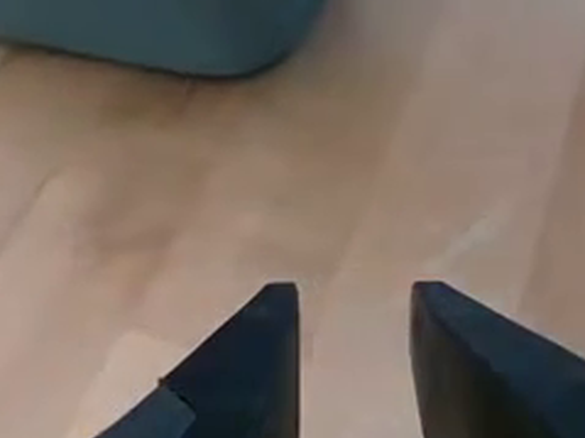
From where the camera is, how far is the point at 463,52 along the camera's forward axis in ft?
0.81

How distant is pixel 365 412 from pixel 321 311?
2.8 centimetres

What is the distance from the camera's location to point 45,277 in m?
0.22

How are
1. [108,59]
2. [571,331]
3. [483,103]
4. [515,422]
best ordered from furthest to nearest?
[108,59]
[483,103]
[571,331]
[515,422]

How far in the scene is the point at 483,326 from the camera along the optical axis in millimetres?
91

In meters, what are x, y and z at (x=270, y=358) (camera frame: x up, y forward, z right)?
(-0.014, 0.081, -0.002)

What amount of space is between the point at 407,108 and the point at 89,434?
0.415ft

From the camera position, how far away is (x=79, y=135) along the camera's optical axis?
0.25 metres

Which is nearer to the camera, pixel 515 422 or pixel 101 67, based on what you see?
pixel 515 422

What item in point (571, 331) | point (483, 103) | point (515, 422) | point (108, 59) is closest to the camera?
point (515, 422)

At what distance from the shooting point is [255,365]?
3.12 inches

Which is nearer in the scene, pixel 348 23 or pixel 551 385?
pixel 551 385

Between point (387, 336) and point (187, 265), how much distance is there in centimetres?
5.8

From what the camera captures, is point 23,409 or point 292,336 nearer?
point 292,336

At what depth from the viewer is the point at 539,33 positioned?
0.807 feet

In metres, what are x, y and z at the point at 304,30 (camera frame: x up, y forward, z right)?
(0.061, 0.256, 0.004)

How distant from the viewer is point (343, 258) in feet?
0.69

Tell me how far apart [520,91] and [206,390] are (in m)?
0.18

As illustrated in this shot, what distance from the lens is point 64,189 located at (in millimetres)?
236

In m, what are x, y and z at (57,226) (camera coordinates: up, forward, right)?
(-0.002, 0.229, -0.068)

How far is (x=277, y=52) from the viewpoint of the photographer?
0.25m

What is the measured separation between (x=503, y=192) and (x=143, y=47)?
11.6 centimetres
